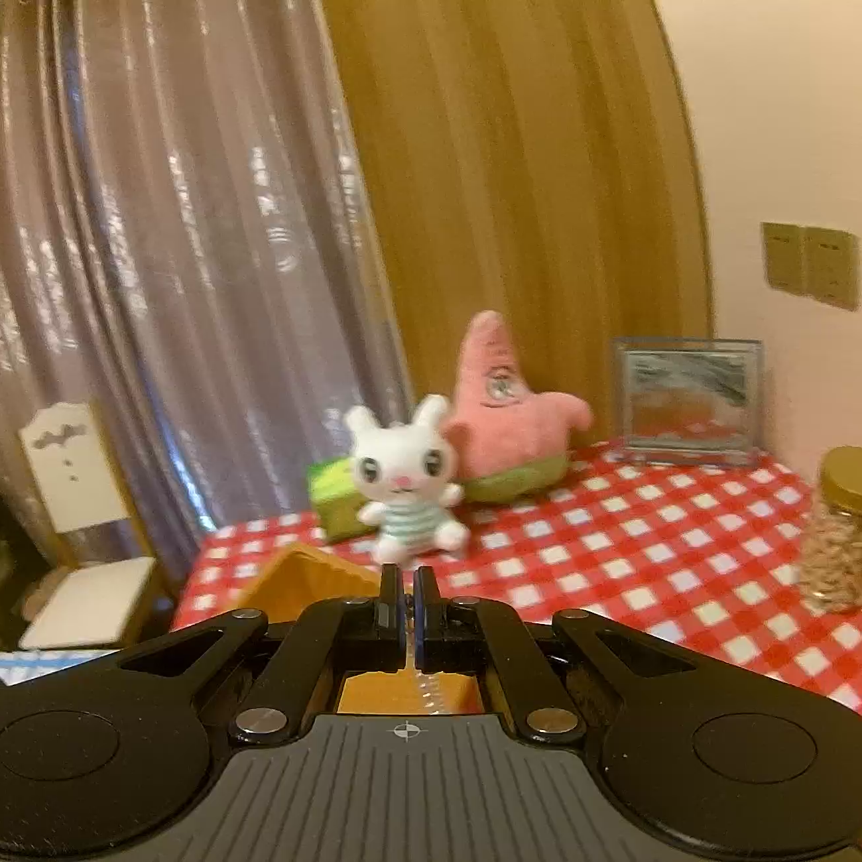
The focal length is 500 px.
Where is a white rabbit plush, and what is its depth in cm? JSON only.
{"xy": [401, 465], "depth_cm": 55.3}
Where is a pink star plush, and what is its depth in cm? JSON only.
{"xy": [500, 426], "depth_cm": 59.4}
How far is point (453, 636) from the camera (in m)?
0.090
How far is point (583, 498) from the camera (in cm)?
62.3
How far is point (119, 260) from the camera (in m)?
1.267
